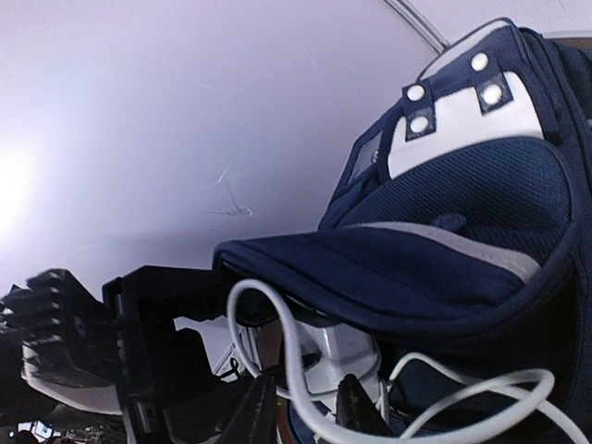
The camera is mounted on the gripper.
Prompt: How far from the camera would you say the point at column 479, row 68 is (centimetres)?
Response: It's about 18.2cm away.

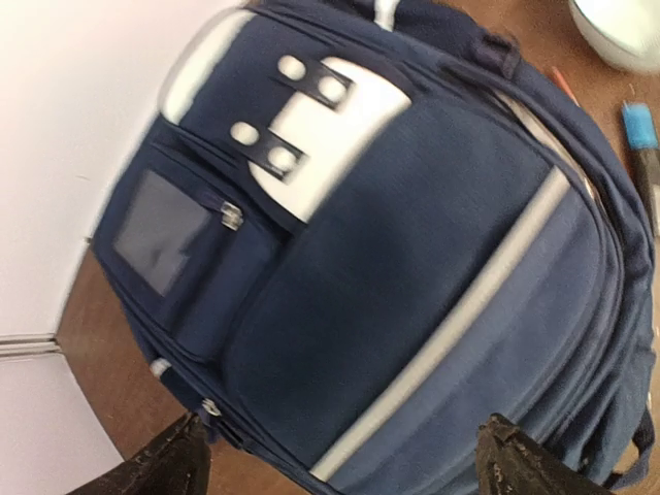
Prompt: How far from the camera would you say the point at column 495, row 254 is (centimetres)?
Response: It's about 16.9cm away.

